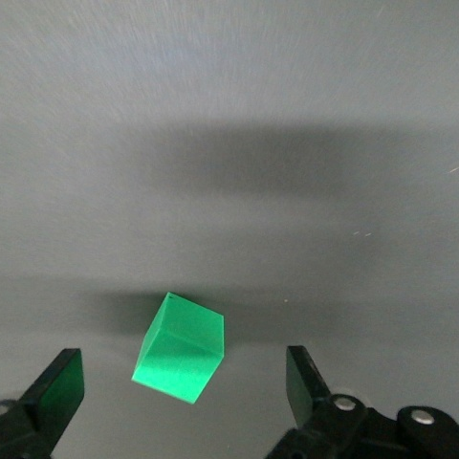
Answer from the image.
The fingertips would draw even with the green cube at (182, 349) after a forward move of 0.009 m.
